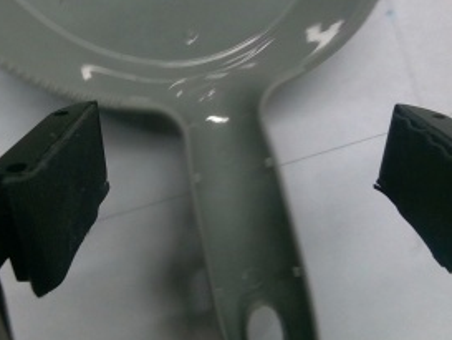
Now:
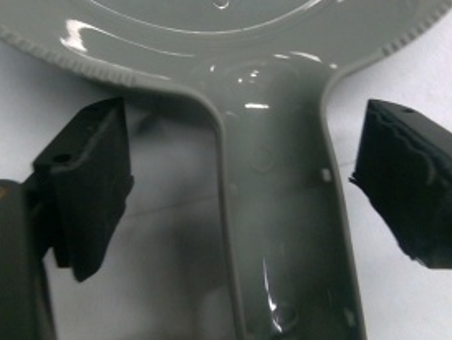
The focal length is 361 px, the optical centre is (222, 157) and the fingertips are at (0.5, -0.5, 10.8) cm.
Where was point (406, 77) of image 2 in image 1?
[349, 83]
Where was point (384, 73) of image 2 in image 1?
[328, 81]
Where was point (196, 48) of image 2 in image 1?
[171, 75]
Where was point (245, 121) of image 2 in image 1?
[207, 131]
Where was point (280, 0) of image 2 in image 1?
[238, 32]
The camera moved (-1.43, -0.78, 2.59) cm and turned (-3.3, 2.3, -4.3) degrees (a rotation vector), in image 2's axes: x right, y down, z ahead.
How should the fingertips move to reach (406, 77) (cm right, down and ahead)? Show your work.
Same point in image 1: (349, 83)
Lens distortion: small
Without the rotation = (349, 83) rotated by (3.3, -2.3, 4.3) degrees = (340, 71)
Shift in x = 340 - 406 = -66 px
Pixels from centre = 340 - 222 = 118 px
Depth = (focal length · move right - pixels from centre · move ahead) / shift = (361 · (-1.43) - 118 · 2.59) / (-66) = (-516.23 - 305.62) / (-66) = -821.85 / (-66) = 12.5 cm
Right of the camera = (x - centre x) · depth / focal length = (406 - 222) · 12.5 / 361 = 6.4 cm
Down from the camera = (y - centre y) · depth / focal length = (77 - 157) · 12.5 / 361 = -2.8 cm
From the fingertips = (right, down, depth) - fingertips = (6.4, -2.8, 12.5) - (0.5, -0.5, 10.8) = (5.9, -2.3, 1.7) cm
If I closed now, would that point be between the fingertips? no
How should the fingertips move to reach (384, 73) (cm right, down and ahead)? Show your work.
Same point in image 1: (328, 81)
Lens distortion: small
Without the rotation = (328, 81) rotated by (3.3, -2.3, 4.3) degrees = (320, 68)
Shift in x = 320 - 384 = -64 px
Pixels from centre = 320 - 222 = 98 px
Depth = (focal length · move right - pixels from centre · move ahead) / shift = (361 · (-1.43) - 98 · 2.59) / (-64) = (-516.23 - 253.82) / (-64) = -770.05 / (-64) = 12.0 cm
Right of the camera = (x - centre x) · depth / focal length = (384 - 222) · 12.0 / 361 = 5.4 cm
Down from the camera = (y - centre y) · depth / focal length = (73 - 157) · 12.0 / 361 = -2.8 cm
From the fingertips = (right, down, depth) - fingertips = (5.4, -2.8, 12.0) - (0.5, -0.5, 10.8) = (4.9, -2.3, 1.2) cm
If I closed now, would that point be between the fingertips? no
